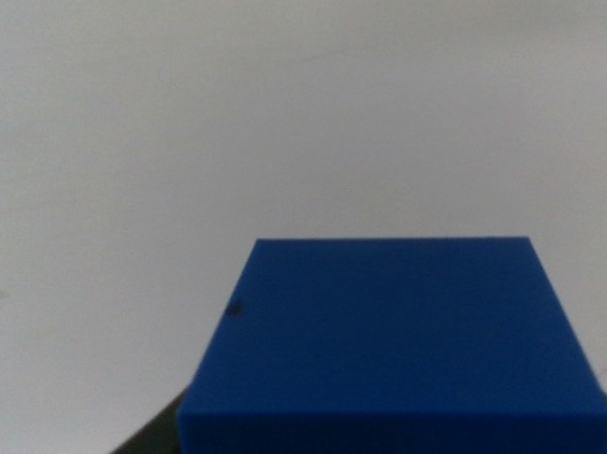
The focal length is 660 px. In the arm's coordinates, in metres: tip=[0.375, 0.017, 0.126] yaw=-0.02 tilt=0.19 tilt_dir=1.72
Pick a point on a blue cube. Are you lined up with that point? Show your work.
Blue cube: at (397, 356)
Spot straight below the gripper: (385, 419)
Gap right in the image ≈ 0.002 m
Gap up in the image ≈ 0.016 m
Image right, in the arm's axes = (cos(yaw), sin(yaw)) = (cos(-0.02), sin(-0.02)) = (1.000, -0.020)
Image up, in the arm's axes = (-sin(yaw), cos(yaw)) = (0.020, 1.000)
Move = gap right × image right + gap up × image up = 0.002 × (1.000, -0.020) + 0.016 × (0.020, 1.000) = (0.002, 0.016) m
New position = tip + move = (0.375, 0.017) + (0.002, 0.016) = (0.377, 0.033) m
Length of the move = √(0.002² + 0.016²) = 0.016 m
Lined up (within 0.02 m)? 0.016 < 0.02, so yes
